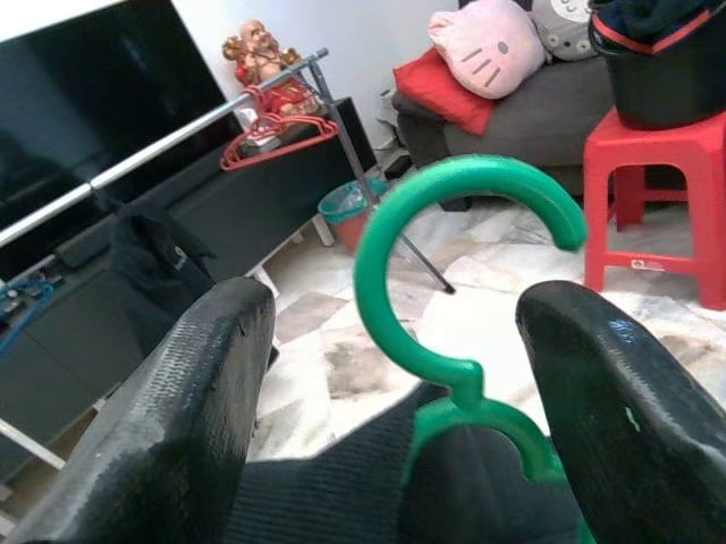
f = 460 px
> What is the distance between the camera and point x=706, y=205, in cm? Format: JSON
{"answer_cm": 98.9}
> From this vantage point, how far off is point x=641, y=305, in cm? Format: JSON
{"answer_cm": 116.8}
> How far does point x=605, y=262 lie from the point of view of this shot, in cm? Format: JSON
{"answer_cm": 119.9}
